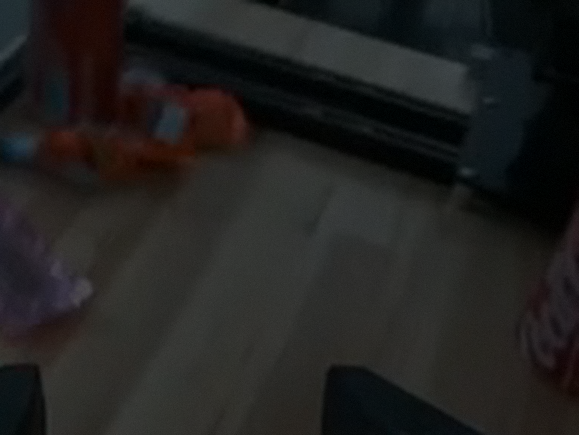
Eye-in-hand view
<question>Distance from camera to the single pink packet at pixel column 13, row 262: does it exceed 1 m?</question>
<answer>no</answer>
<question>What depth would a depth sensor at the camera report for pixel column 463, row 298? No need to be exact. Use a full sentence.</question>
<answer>From the lens, pixel column 463, row 298 is about 0.61 m away.</answer>
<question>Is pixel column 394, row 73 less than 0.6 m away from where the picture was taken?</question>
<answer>no</answer>
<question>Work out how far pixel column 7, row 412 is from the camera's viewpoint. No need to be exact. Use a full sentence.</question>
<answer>Seen from the camera, pixel column 7, row 412 lies at a depth of 0.09 m.</answer>
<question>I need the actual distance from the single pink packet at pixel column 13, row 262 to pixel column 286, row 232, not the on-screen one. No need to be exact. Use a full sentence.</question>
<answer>The real-world distance between the single pink packet at pixel column 13, row 262 and pixel column 286, row 232 is approximately 0.17 m.</answer>
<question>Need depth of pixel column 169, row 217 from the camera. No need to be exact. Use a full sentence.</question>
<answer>Looking through the camera, pixel column 169, row 217 is about 0.61 m away.</answer>
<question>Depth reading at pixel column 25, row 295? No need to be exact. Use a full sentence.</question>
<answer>From where the picture was taken, pixel column 25, row 295 is about 0.52 m away.</answer>
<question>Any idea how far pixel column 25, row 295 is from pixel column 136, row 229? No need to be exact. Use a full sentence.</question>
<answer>A string stretched from pixel column 25, row 295 to pixel column 136, row 229 would measure 0.09 m.</answer>
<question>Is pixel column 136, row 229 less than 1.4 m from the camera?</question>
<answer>yes</answer>
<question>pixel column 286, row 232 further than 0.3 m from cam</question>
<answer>yes</answer>
